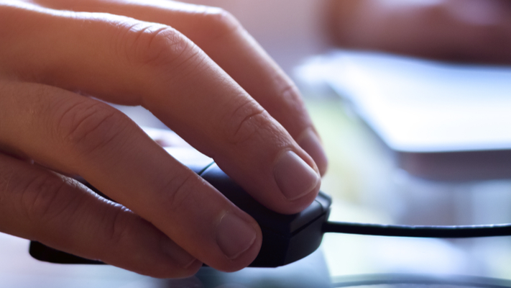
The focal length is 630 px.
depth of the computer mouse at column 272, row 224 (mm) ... 218
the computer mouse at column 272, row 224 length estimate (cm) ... 11
